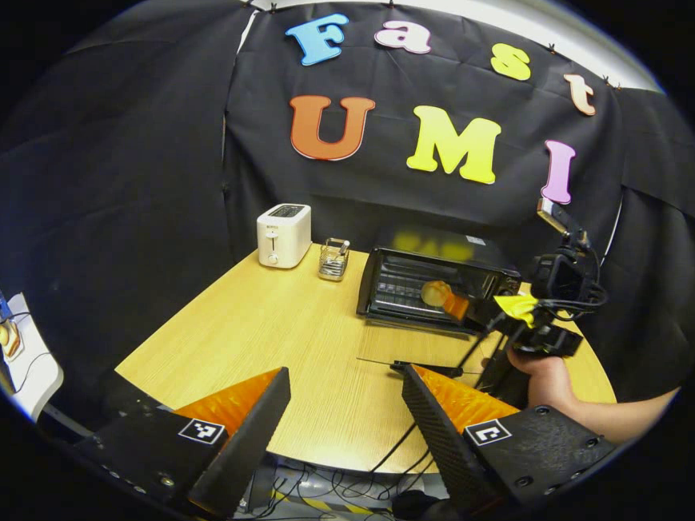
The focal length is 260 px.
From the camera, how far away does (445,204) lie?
82.5cm

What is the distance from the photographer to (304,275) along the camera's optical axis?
2.226 ft

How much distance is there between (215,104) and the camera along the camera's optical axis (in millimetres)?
626

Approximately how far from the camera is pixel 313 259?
769mm

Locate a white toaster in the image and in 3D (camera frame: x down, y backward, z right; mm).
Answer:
[283,235], at (-73, -636, -164)

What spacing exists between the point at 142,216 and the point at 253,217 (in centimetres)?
43.5

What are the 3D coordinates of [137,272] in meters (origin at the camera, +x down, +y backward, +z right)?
(0.039, -0.587, -0.643)

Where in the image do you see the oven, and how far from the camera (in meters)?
(403,250), 0.465 meters

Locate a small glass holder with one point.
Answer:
(333, 260)

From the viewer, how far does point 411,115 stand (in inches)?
28.49

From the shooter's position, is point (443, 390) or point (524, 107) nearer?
point (443, 390)

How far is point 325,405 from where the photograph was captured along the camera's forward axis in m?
0.33

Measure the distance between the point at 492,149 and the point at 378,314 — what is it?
0.75m

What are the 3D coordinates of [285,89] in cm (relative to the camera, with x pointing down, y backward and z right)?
(-69.5, -70.2, -22.8)

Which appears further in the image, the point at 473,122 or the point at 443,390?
the point at 473,122

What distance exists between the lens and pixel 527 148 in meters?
0.68

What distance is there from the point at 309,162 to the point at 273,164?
0.421 ft

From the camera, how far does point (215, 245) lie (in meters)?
0.89

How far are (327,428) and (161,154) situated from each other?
2.780ft

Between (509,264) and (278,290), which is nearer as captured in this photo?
(509,264)
